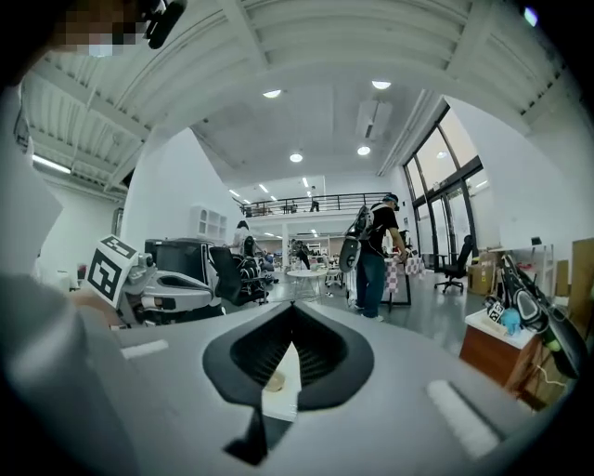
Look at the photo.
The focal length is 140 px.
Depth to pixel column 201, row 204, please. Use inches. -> 118.7 in
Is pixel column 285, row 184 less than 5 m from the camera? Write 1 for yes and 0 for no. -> 0
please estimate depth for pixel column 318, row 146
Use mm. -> 5857 mm
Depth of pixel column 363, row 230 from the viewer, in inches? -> 64.6 in
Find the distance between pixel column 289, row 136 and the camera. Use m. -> 5.318 m
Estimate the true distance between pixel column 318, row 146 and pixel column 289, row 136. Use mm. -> 1461 mm
